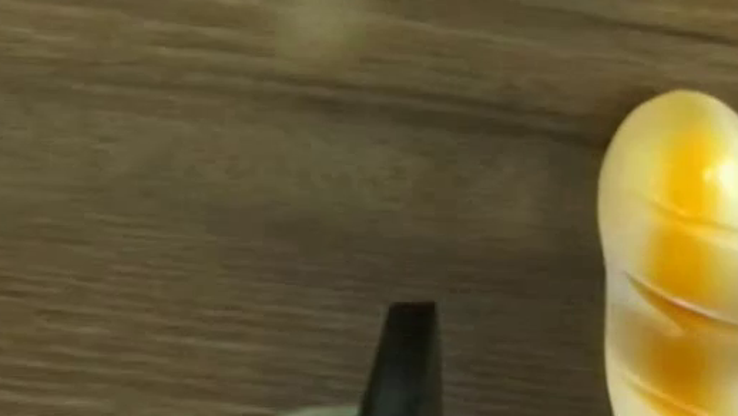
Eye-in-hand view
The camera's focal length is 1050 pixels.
> I want the depth gap: how far behind the spot at 685,180 is the spot at 413,101? I need it in centimeters.
2.4 cm
> Checking: how far is the spot at 80,17 from the spot at 413,101? I need it in centimeters.
5.5 cm
> Can you tell how far the spot at 80,17 is from the camera? I need it in centimeters.
18.0 cm
> Give the depth of the spot at 399,130 relative to the camera. I need it in centimeters.
18.2 cm
> Distance of the spot at 398,218 from the lens? I need it in centimeters.
18.9 cm
> does the spot at 584,140 sit further than 9 cm away from the lens
yes
> Estimate the distance between the camera and the spot at 487,120. I need it in centimeters.
17.9 cm
> How much distance lies between the spot at 584,140 and the spot at 685,180, point to point? I need it in centimeters.
2.7 cm
